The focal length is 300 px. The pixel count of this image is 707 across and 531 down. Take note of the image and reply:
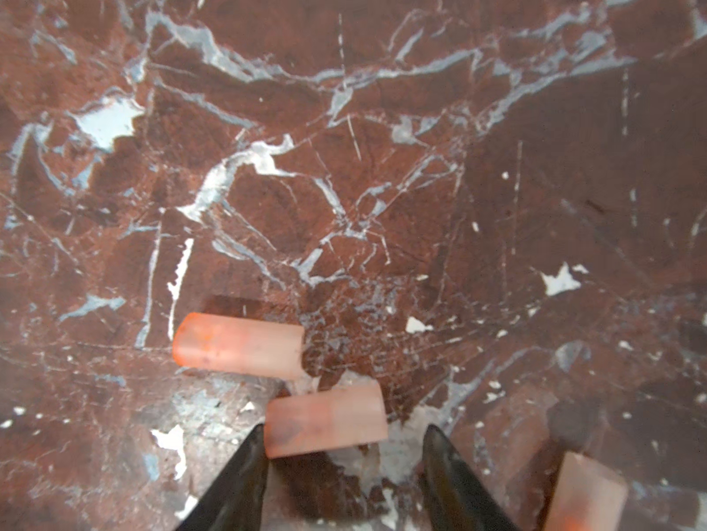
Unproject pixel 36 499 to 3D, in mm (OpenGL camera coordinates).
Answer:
(-106, -73, -94)

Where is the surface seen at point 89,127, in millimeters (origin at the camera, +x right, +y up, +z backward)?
(-87, 43, -95)

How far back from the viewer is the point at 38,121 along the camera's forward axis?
0.094 metres

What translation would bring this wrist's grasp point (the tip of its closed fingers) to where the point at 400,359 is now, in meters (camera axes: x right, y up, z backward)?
(0.020, 0.022, -0.006)

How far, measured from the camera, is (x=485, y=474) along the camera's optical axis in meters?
0.101

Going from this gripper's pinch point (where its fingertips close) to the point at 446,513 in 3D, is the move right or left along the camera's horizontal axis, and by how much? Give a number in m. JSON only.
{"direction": "right", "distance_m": 0.028}

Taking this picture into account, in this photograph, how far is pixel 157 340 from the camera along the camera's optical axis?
0.096m

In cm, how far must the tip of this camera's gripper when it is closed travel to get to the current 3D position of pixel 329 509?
2.5

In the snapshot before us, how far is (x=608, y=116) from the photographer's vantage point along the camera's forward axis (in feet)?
0.338

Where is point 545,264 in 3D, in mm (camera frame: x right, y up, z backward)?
(64, 0, -102)

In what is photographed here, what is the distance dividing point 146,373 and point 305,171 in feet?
0.268

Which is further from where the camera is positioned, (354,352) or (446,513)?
(354,352)

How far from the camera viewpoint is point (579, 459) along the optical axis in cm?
9.9

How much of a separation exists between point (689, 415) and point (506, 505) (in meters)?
0.068

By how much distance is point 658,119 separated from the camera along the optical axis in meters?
0.104

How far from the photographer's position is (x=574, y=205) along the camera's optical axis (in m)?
0.102

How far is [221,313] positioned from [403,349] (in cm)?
6.1

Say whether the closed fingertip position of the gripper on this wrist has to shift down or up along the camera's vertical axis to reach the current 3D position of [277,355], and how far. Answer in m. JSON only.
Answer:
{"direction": "up", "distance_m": 0.027}

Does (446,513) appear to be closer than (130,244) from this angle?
Yes

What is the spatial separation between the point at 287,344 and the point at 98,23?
0.381 feet

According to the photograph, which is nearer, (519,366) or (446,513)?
(446,513)

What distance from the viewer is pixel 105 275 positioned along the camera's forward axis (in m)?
0.095

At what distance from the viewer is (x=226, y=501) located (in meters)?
0.063

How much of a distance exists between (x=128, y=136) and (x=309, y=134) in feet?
0.196

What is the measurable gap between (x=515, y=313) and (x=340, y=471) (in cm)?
7.6
